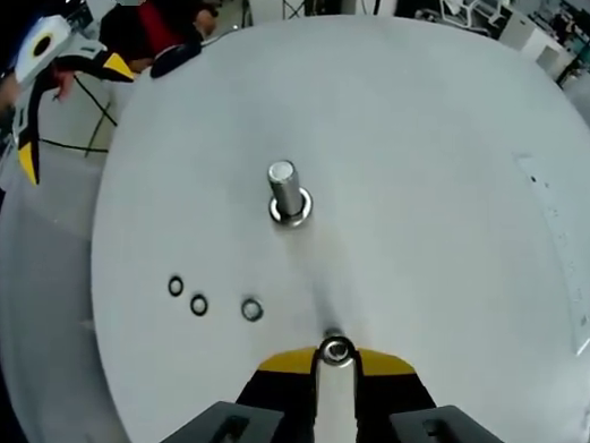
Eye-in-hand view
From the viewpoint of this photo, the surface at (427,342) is 15.7 centimetres away.
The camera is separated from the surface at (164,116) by 29.2 centimetres.
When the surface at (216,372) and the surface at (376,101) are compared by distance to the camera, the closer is the surface at (216,372).
